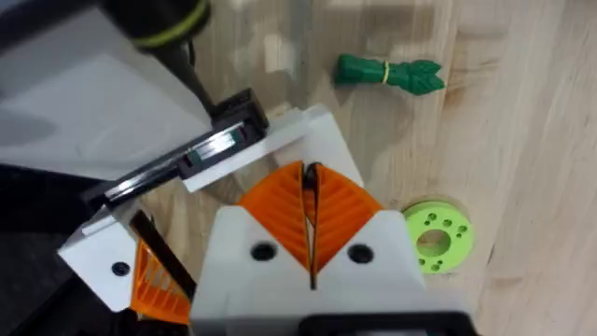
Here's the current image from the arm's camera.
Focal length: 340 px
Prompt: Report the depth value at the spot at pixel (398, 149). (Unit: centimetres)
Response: 36.5

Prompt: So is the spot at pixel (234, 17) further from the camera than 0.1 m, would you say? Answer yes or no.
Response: yes

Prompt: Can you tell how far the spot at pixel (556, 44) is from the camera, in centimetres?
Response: 32.1

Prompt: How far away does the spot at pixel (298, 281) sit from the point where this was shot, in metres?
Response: 0.111

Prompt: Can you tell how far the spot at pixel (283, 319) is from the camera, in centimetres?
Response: 9.9

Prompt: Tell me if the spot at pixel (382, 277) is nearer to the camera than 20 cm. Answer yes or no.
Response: yes

